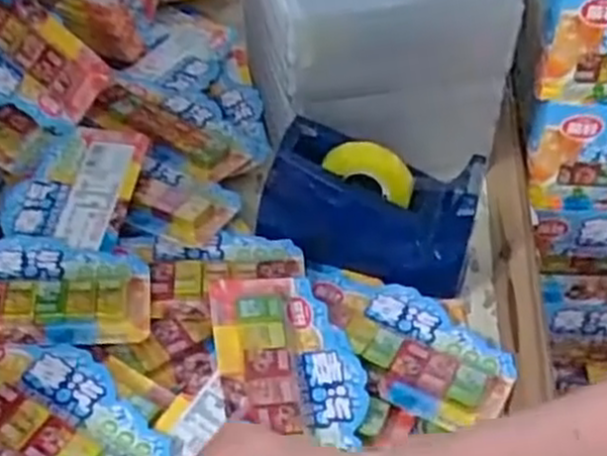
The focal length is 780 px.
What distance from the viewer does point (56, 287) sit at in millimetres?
440

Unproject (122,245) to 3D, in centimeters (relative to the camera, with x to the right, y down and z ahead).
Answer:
(-11.7, 1.1, 49.7)

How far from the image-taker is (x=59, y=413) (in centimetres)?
39.7

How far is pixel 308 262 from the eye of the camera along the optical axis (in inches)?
20.33

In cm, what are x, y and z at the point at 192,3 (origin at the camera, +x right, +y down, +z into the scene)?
(-10.3, -20.7, 72.6)

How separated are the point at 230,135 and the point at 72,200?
0.456ft

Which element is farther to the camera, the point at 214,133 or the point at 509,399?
the point at 214,133

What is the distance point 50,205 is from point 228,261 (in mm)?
122

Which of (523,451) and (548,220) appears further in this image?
(548,220)

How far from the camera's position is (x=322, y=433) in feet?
1.372

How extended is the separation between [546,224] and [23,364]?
40.1 cm

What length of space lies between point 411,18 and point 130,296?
23.7cm

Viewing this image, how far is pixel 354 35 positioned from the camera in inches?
18.83

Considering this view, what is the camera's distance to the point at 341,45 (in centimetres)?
48.1

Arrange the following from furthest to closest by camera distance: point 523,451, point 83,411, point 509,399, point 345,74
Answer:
point 345,74
point 509,399
point 83,411
point 523,451

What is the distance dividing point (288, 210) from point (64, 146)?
16.0 cm

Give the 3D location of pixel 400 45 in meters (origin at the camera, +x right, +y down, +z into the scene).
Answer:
(0.060, -0.113, 0.494)

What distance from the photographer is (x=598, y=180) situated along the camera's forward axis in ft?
1.948

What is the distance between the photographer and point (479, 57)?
513mm

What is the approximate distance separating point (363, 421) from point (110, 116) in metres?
0.308

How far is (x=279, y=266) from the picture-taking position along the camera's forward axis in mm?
488

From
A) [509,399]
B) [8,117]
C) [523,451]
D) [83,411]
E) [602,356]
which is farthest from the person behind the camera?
[602,356]

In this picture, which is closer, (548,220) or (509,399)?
(509,399)
